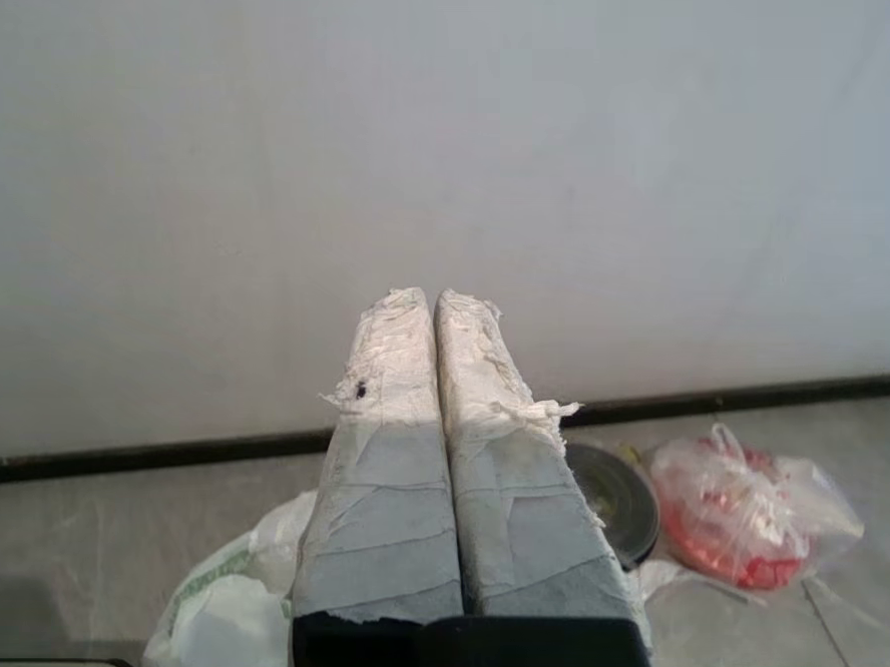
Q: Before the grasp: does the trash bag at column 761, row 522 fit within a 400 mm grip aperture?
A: Yep.
